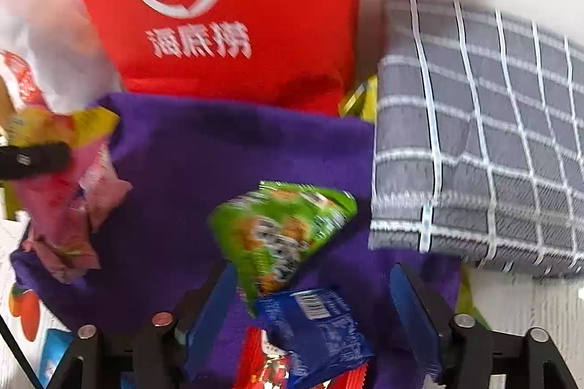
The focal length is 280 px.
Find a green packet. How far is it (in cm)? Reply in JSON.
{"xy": [266, 230], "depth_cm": 14.3}
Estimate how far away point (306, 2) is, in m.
0.134
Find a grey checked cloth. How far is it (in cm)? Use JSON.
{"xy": [509, 157], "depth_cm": 15.2}
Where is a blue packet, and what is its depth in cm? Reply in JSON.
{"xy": [311, 324], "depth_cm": 13.2}
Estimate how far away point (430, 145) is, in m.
0.151
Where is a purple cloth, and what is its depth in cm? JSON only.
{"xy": [186, 155], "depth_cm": 21.9}
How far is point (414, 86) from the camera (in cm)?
16.9
